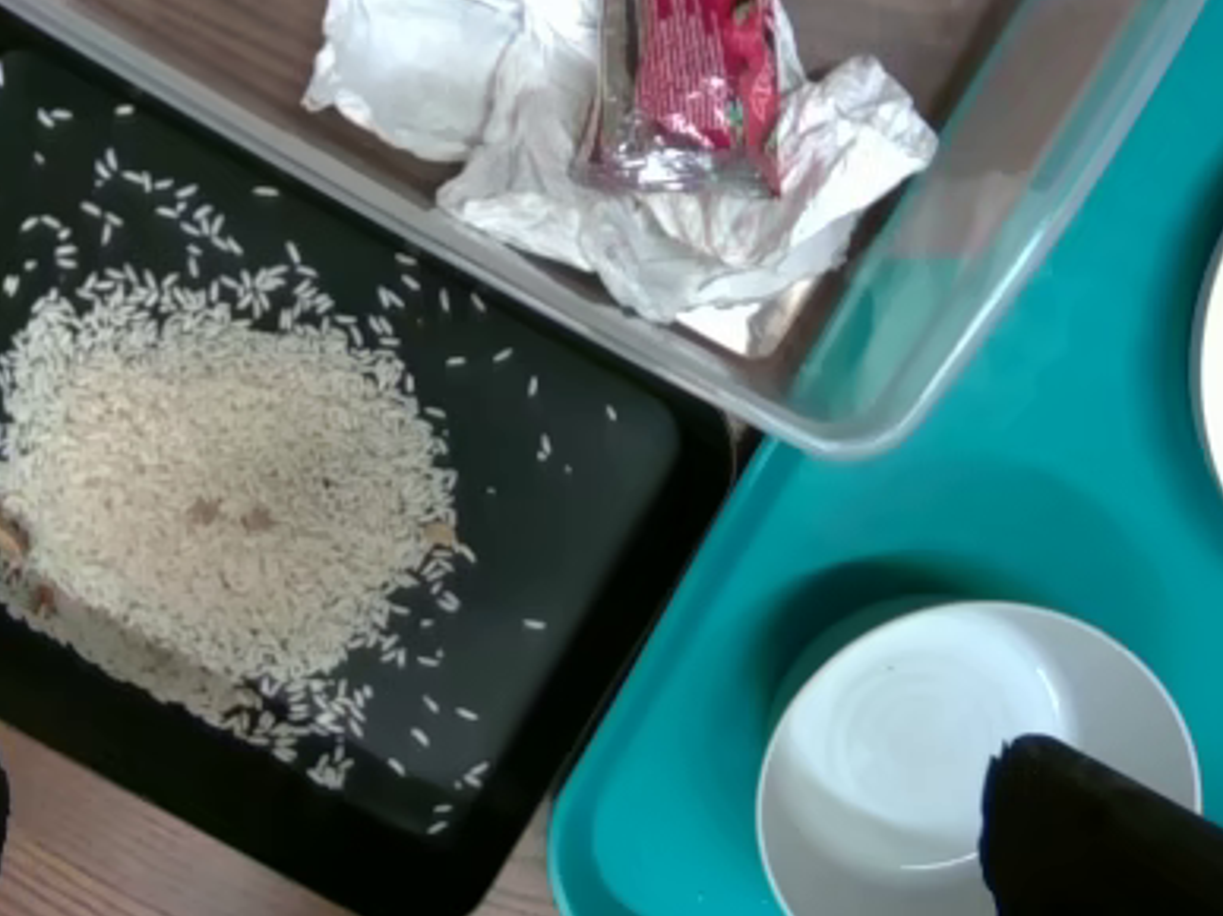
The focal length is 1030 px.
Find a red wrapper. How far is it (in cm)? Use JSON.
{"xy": [681, 131], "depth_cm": 25.7}
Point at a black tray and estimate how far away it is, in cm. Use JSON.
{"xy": [409, 879], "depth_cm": 32.8}
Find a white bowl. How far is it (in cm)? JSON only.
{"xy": [978, 674], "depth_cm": 32.2}
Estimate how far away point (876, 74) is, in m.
0.27
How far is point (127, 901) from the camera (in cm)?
35.2
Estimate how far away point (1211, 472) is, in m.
0.30
